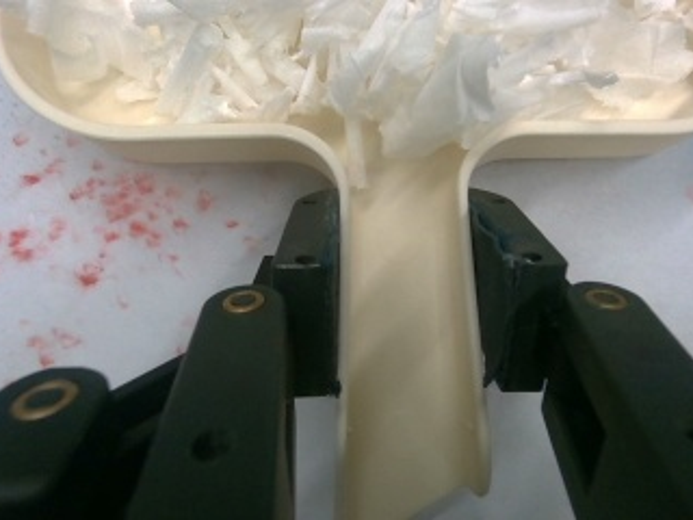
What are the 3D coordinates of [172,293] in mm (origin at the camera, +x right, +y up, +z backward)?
(-42, -8, -117)

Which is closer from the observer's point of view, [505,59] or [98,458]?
[98,458]

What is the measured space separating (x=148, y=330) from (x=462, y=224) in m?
0.078

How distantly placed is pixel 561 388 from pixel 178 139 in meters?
0.080

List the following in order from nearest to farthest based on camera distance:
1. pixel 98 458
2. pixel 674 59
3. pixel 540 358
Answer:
1. pixel 98 458
2. pixel 540 358
3. pixel 674 59

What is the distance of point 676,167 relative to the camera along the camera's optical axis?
11.1cm

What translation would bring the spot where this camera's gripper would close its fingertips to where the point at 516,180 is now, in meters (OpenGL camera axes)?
(0.029, 0.014, -0.003)

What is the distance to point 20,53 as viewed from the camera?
0.097 metres

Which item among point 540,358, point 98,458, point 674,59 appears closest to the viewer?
point 98,458

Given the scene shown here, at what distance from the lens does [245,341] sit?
0.209 ft

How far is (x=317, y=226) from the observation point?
0.279 ft

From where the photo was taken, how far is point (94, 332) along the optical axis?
0.116 m

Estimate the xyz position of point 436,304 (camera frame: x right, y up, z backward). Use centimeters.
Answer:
(1.9, -0.9, -9.8)

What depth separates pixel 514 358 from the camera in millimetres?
76

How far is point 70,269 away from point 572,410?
0.380ft

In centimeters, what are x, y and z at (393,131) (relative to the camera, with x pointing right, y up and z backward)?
(1.0, 2.6, -9.5)

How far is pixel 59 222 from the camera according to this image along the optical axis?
0.122 meters

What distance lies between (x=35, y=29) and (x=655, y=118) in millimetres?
132

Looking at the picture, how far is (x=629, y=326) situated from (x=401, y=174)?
5.4cm

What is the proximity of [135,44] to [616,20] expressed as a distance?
0.335 feet

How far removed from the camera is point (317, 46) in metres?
0.090

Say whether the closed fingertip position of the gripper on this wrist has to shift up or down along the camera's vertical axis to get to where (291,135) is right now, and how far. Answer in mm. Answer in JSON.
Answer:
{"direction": "up", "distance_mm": 19}

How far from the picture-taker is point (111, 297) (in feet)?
0.386

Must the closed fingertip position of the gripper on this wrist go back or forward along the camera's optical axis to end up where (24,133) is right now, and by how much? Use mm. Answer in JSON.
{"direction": "forward", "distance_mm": 20}

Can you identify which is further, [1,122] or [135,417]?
[1,122]

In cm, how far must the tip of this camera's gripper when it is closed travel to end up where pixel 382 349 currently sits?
2.6

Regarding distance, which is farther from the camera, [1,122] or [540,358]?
[1,122]
